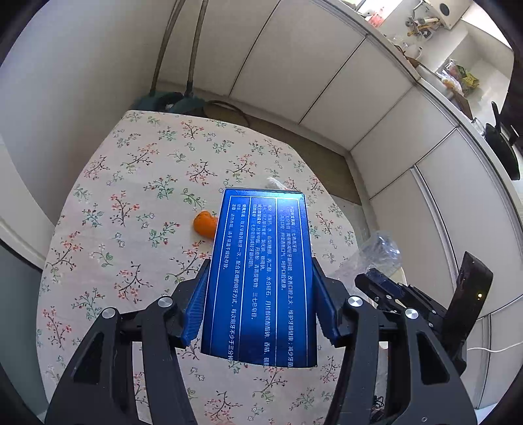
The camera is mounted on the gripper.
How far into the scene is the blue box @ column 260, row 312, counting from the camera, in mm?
It's roughly 90 mm from the lens.
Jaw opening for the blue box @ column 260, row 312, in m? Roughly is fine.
Roughly 0.05 m.
